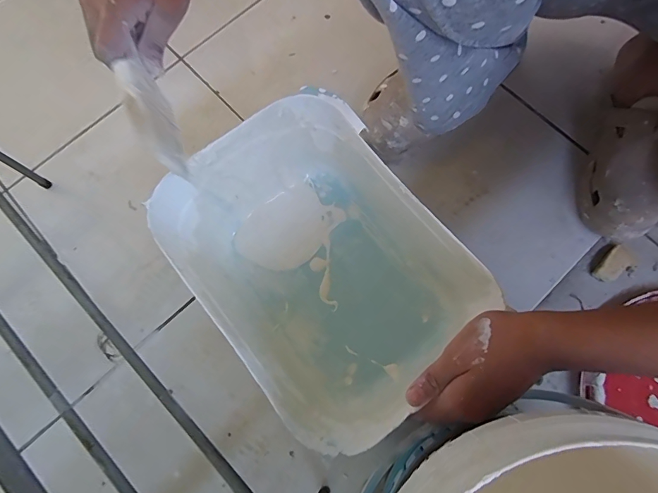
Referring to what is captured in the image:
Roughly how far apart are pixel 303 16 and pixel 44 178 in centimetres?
44.0

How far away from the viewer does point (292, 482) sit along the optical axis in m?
0.450

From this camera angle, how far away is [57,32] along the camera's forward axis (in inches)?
26.71

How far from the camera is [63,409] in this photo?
38.9cm

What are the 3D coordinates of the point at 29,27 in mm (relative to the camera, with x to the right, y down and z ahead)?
(-477, -352, 689)

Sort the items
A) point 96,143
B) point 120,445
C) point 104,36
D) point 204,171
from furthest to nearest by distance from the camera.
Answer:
point 96,143 > point 120,445 > point 204,171 > point 104,36

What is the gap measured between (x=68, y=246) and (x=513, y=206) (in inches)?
23.15

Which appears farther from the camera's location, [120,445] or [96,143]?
[96,143]

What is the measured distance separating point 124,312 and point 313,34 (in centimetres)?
47.7

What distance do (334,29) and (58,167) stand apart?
0.444 meters

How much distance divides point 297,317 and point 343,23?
1.463 ft

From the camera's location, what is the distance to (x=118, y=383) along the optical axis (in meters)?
0.502

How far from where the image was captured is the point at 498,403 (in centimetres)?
31.4

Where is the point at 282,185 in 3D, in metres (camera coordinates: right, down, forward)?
(-0.057, -0.078, 0.512)

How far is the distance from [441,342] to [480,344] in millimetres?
165

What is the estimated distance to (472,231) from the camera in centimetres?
49.5

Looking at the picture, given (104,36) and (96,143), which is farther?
(96,143)

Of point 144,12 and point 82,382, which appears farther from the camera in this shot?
point 82,382

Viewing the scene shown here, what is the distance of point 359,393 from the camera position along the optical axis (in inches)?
17.91

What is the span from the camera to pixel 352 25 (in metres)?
0.599

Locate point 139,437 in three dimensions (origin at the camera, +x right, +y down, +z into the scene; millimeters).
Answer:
(-215, 220, 481)

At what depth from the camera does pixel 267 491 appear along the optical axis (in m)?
0.448

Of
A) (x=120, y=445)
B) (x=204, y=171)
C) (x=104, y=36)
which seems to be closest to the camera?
(x=104, y=36)
